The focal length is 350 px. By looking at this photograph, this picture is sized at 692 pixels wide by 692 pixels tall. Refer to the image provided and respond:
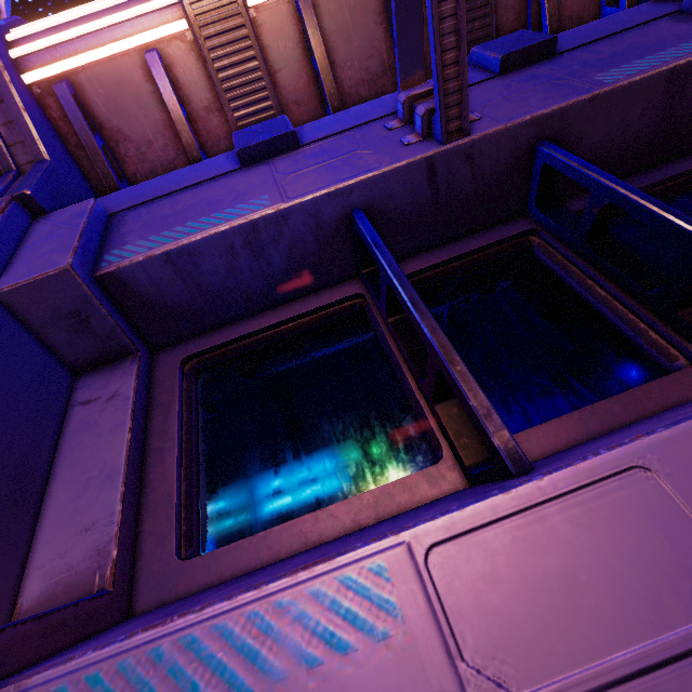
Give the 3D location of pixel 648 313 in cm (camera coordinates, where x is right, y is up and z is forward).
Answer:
(144, 16, 165)

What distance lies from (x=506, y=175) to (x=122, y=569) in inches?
109

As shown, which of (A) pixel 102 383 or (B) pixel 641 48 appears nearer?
(A) pixel 102 383

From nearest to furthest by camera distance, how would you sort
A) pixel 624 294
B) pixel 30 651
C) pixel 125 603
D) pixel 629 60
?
1. pixel 30 651
2. pixel 125 603
3. pixel 624 294
4. pixel 629 60

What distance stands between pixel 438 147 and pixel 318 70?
1376 mm

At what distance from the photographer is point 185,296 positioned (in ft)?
6.73

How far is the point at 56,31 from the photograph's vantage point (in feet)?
7.90

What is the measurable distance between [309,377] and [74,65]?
2.78 m

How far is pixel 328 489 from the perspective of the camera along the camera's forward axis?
1638mm

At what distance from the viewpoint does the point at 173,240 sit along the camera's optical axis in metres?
1.92

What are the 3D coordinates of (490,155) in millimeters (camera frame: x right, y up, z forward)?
(836, 1105, 2004)

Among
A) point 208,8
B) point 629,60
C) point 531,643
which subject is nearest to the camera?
point 531,643

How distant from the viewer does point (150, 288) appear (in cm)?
198

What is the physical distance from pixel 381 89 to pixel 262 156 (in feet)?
4.47

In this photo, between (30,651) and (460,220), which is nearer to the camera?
(30,651)

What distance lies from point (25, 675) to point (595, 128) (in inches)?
130

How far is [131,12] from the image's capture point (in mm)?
2398

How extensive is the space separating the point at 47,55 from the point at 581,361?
395cm

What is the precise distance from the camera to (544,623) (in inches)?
27.2

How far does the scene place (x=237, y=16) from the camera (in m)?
2.43

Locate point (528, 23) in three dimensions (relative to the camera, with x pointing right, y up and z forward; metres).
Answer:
(1.51, 2.68, 2.87)

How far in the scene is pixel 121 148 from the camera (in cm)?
273

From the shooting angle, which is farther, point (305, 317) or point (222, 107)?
point (222, 107)
